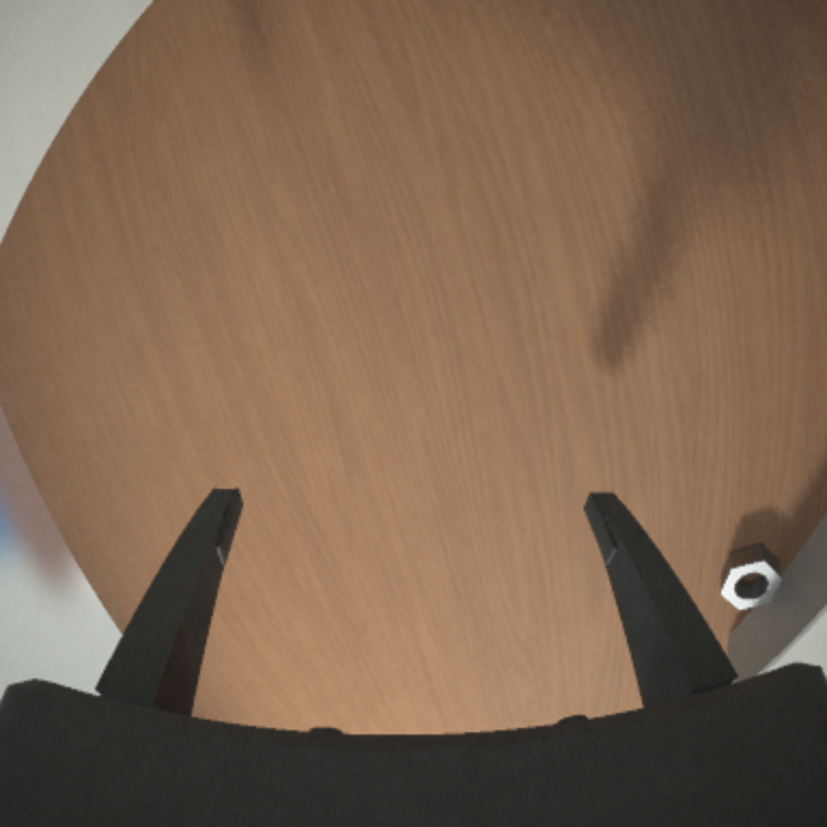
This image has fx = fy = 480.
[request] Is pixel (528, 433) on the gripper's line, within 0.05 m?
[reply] yes
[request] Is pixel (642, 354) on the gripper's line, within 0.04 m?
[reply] no
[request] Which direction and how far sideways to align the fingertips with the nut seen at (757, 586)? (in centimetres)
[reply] Looks like 11.8 cm right.
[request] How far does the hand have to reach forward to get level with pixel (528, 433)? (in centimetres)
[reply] Around 3.4 cm to go.
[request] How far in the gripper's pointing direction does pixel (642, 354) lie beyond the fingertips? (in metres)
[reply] Pixel (642, 354): 0.022 m.
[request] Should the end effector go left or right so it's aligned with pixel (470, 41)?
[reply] Right!
